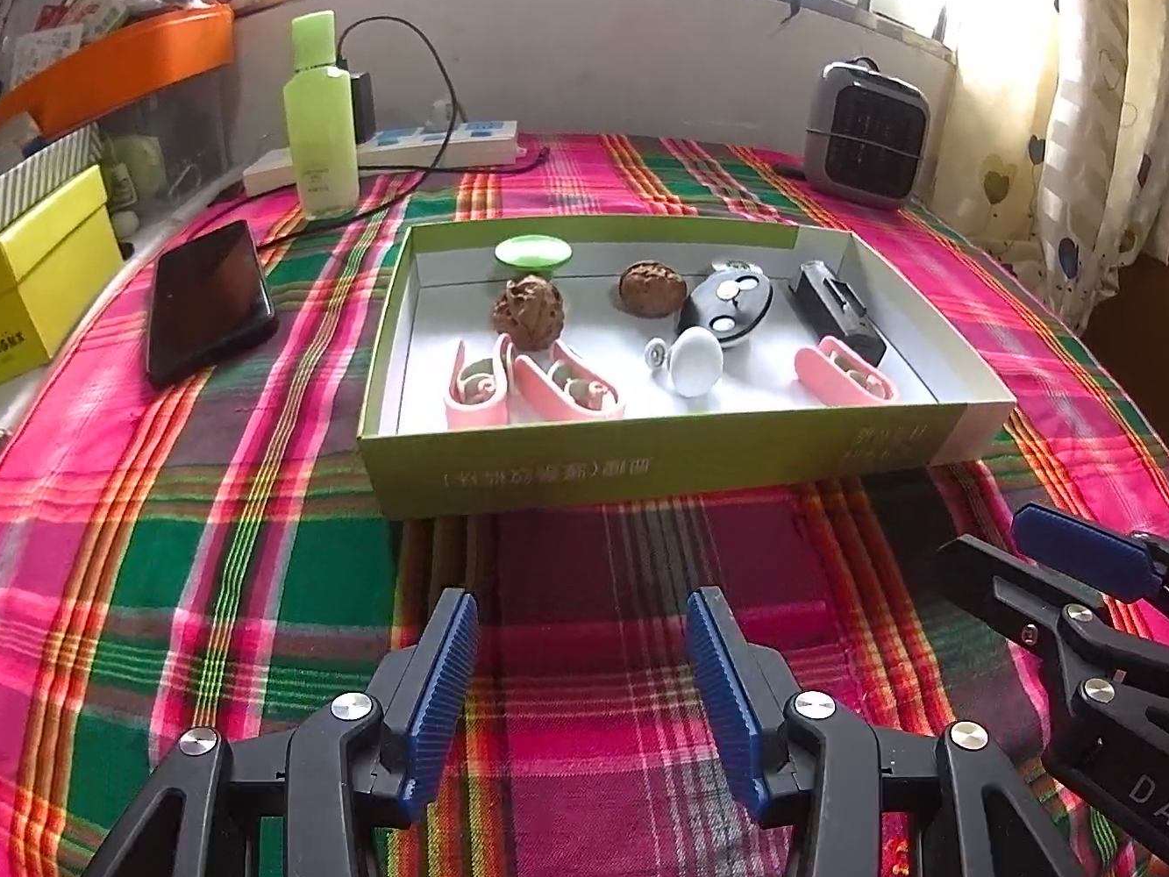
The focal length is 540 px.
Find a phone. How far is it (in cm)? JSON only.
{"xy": [212, 309], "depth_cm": 22.5}
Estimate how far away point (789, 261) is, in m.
0.27
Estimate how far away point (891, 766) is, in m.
0.06
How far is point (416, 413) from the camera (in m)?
0.19
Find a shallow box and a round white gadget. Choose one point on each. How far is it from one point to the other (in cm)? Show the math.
Shallow box: pixel (758, 431), depth: about 15.1 cm
Round white gadget: pixel (694, 356), depth: about 18.8 cm
Gap across the image: about 3.1 cm
Depth gap = 18.8 - 15.1 = 3.7 cm
Straight-line distance = sqrt(gap across the image^2 + depth gap^2) = sqrt(3.1^2 + 3.7^2) = 4.8 cm
